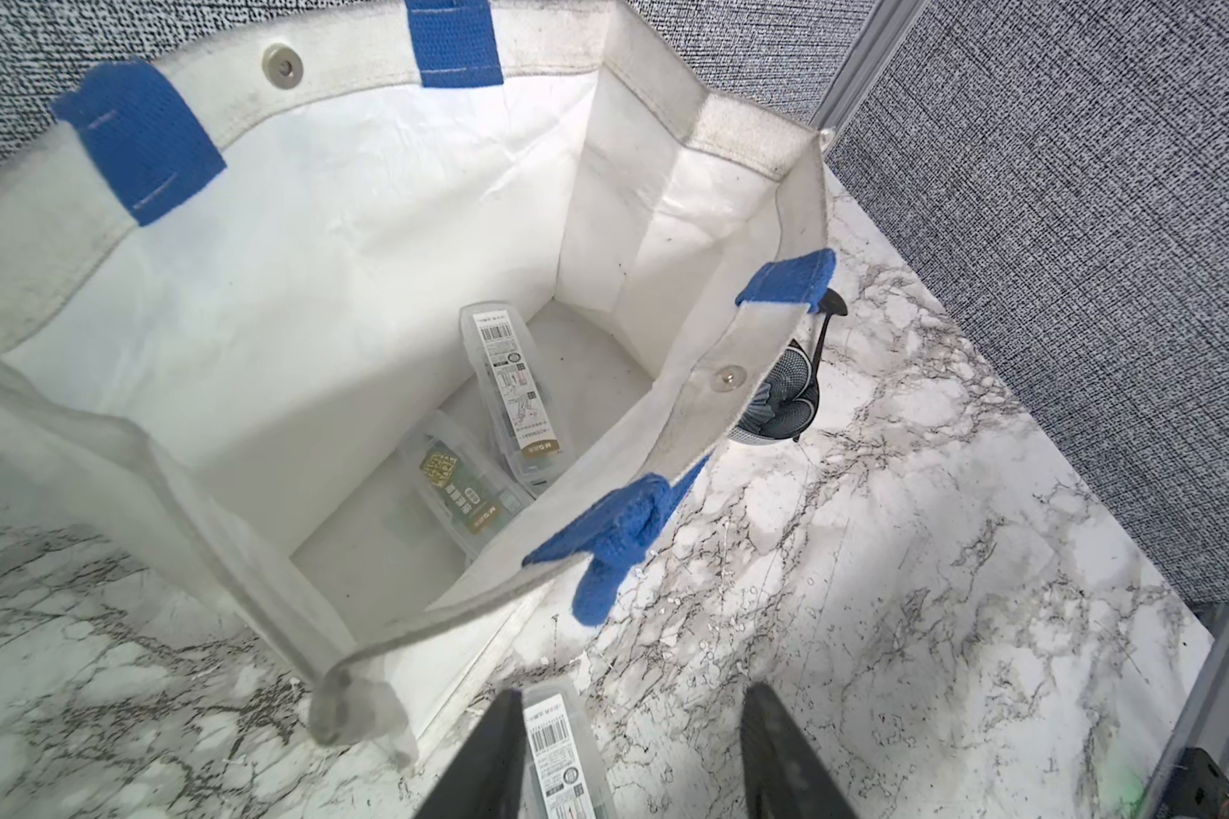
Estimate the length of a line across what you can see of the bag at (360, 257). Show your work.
Physical size ~ 21.1 cm
Edges: (135, 62), (665, 521)
Apparent size = sqrt((665 - 135)**2 + (521 - 62)**2) = 701 px
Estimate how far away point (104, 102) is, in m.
0.155
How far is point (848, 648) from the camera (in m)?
0.400
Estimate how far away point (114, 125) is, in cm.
15.7
